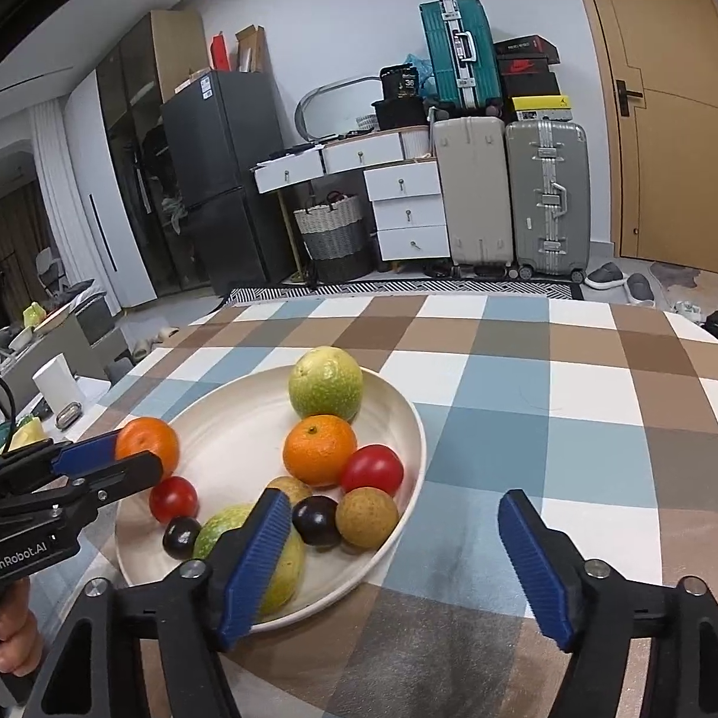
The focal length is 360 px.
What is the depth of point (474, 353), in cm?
28.7
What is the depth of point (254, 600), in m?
0.077
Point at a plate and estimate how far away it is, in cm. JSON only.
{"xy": [234, 430], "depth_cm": 25.4}
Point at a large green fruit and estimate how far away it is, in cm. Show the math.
Pixel: (326, 382)
Edge pixels: (289, 381), (362, 384)
Size in pixels = √((362 − 289)² + (384 − 381)²) = 73 px
Physical size ≈ 4.5 cm
Depth = focal length × physical size / size in pixels = 360 × 4.5 / 73 = 22.2 cm
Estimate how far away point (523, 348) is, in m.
0.282
